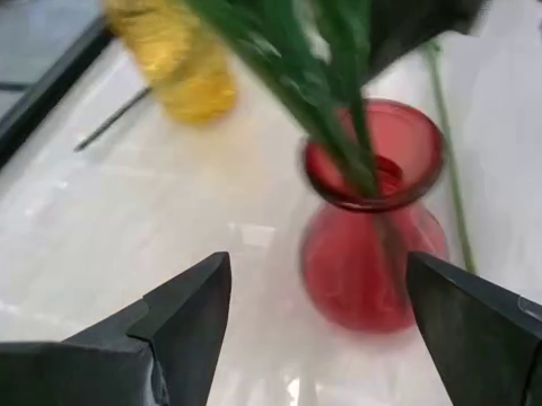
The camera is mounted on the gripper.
With respect to the gripper, is the yellow vase located at (180, 54) located on the left or on the right?
=> left
Along the approach direction, how far must the gripper still advance to reach the yellow vase located at (180, 54)? Write numbers in words.
=> six inches
Would you say the end effector should go up or down, in its camera view, to point directly at the yellow vase located at (180, 54)?
=> up
